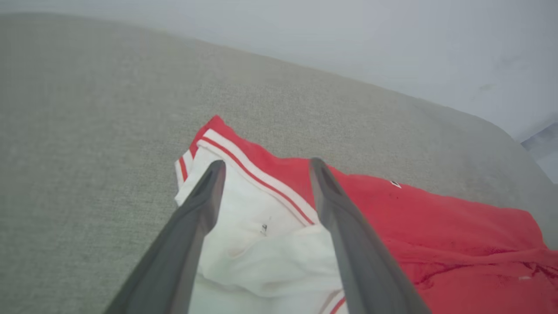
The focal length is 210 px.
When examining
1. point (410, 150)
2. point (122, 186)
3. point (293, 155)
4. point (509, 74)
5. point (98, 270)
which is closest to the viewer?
point (98, 270)

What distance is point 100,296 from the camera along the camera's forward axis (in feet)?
0.413

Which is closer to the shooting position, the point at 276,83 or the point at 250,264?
the point at 250,264

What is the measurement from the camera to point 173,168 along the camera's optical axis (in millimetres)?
187

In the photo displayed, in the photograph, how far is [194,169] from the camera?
7.15 inches

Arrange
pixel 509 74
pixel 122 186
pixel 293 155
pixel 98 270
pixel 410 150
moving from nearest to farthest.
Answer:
pixel 98 270 → pixel 122 186 → pixel 293 155 → pixel 410 150 → pixel 509 74

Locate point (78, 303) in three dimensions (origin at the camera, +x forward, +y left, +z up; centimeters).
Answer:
(12.1, 11.9, -9.3)

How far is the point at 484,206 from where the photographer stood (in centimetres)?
26.9

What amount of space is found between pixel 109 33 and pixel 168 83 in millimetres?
147

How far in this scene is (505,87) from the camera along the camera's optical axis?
25.63 inches

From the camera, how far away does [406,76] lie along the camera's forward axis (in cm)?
61.5

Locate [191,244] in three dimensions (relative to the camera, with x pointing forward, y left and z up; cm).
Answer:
(6.5, 2.6, -2.9)

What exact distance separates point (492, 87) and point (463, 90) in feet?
0.313

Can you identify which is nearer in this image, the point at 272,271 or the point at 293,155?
the point at 272,271

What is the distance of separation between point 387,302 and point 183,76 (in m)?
0.294

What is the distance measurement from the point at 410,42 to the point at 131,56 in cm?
61.4

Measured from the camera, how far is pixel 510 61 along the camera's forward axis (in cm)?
58.0

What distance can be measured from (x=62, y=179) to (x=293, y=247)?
0.180 meters

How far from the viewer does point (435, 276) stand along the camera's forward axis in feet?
0.668

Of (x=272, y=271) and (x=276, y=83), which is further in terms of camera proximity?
(x=276, y=83)

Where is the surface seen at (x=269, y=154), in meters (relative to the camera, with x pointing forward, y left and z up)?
(0.223, 0.008, -0.005)

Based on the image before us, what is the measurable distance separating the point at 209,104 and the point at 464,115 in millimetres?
531

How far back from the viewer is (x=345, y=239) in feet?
0.221
